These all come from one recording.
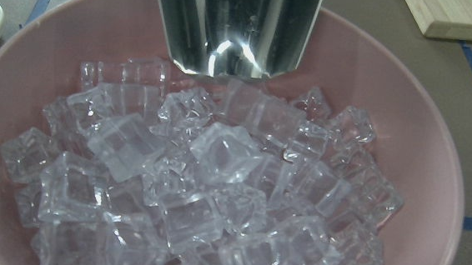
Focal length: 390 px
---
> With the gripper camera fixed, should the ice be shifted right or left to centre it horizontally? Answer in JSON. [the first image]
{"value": "right"}
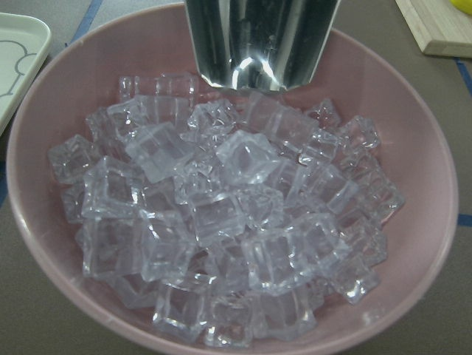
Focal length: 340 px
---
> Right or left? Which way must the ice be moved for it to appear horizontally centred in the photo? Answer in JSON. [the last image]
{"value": "right"}
